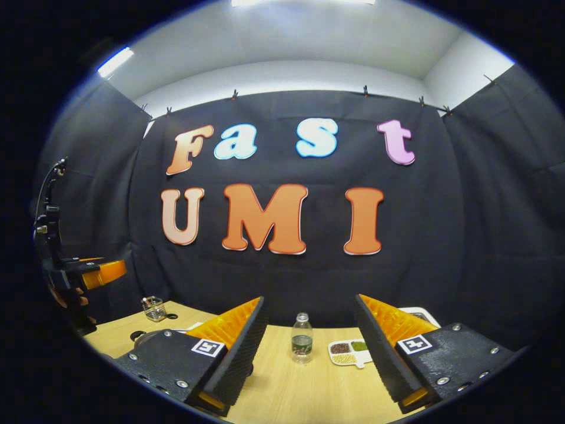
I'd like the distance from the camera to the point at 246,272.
0.75 metres
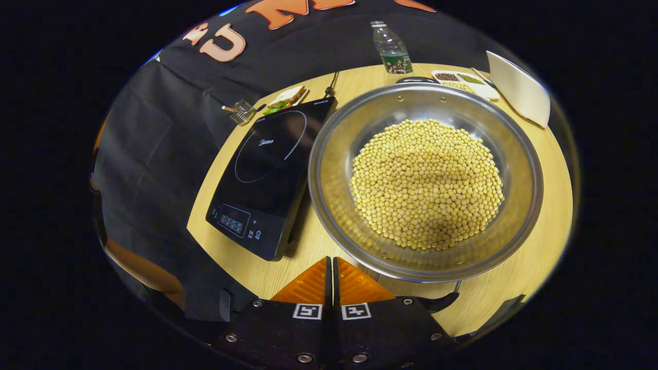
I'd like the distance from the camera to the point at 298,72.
0.53 metres
